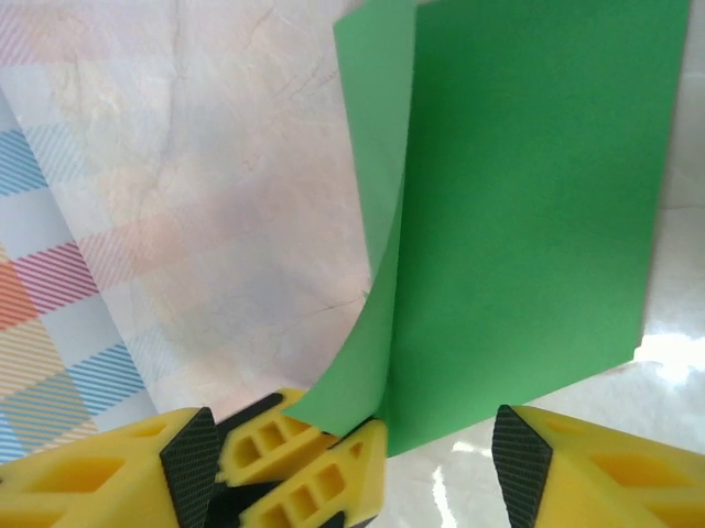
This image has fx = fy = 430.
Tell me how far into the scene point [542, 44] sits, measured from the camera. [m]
I'd estimate 0.106 m.
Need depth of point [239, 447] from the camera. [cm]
It's 17.2 cm away.
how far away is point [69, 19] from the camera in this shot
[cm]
31.1 cm from the camera.
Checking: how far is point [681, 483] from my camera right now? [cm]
About 6.1 cm.
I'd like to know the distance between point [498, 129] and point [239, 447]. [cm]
~14.9 cm
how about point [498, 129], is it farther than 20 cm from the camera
no
